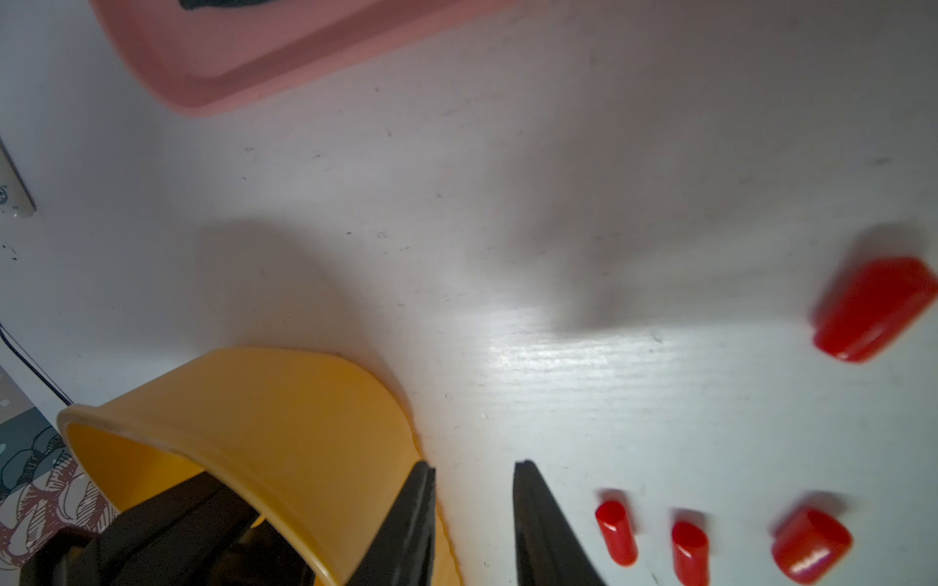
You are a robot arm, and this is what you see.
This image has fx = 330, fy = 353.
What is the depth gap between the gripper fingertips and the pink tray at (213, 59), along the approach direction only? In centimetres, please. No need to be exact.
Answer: 7 cm
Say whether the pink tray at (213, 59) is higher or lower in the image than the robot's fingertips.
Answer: higher
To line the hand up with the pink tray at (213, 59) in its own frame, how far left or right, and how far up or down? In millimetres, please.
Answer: 90 mm left, then 104 mm up
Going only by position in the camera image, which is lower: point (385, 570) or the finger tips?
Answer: point (385, 570)
